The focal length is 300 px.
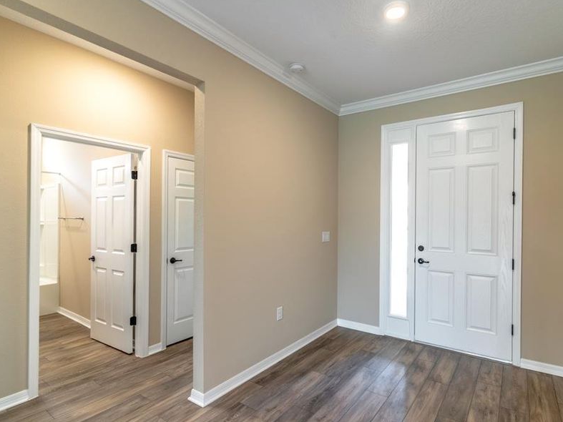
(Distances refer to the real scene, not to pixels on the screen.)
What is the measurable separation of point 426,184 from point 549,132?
1.14 metres

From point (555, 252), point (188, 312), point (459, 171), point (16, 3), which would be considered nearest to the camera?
point (16, 3)

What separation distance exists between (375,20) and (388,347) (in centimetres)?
310

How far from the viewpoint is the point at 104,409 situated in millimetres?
2257

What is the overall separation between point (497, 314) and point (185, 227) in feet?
11.3

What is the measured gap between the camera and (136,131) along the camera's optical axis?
123 inches

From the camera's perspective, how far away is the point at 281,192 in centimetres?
301

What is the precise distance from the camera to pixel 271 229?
2891mm

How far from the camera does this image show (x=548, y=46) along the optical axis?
230 cm

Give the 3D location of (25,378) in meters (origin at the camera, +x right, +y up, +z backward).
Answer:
(-1.95, -1.27, -2.37)

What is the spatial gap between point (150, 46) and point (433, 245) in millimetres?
3154

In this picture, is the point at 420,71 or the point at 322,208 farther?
the point at 322,208

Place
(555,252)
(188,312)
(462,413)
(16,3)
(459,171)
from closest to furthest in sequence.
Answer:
(16,3)
(462,413)
(555,252)
(459,171)
(188,312)

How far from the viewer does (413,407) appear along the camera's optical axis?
7.16 ft

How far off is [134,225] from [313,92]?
2.44 meters

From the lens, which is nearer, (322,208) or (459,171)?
(459,171)

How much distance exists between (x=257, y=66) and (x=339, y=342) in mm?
3017

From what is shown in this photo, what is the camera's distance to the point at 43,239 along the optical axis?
4.81 m

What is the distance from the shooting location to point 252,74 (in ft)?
8.73

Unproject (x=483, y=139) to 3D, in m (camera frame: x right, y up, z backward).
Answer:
(2.06, 0.73, -2.90)

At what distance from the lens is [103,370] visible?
2848 mm

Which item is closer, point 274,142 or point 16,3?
point 16,3

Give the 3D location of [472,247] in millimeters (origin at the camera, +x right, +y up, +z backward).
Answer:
(1976, -373, -2958)
